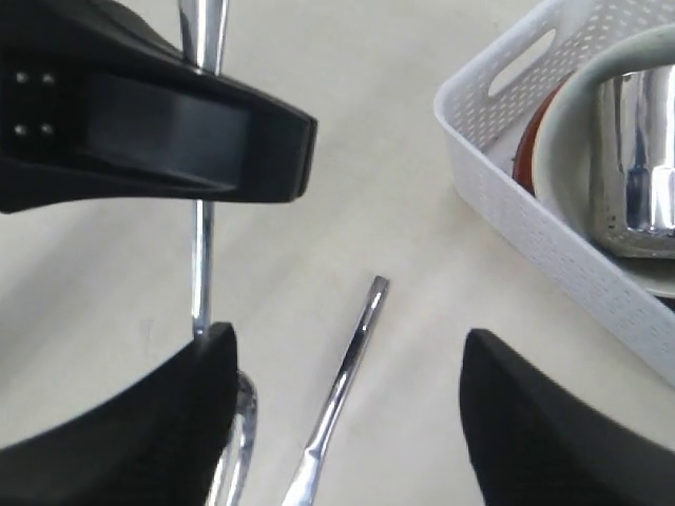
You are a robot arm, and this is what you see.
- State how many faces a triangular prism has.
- A triangular prism has five faces: two triangles and three quadrilaterals.
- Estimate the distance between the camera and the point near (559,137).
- Roughly 10.5 inches.
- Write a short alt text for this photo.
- Robot gripper over cutlery near a dish basket
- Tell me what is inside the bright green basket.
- The basket is white; it holds dishes, including a shiny metal one.
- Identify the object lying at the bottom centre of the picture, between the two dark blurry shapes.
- It is a shiny metal utensil with a slender handle, only partly in view.
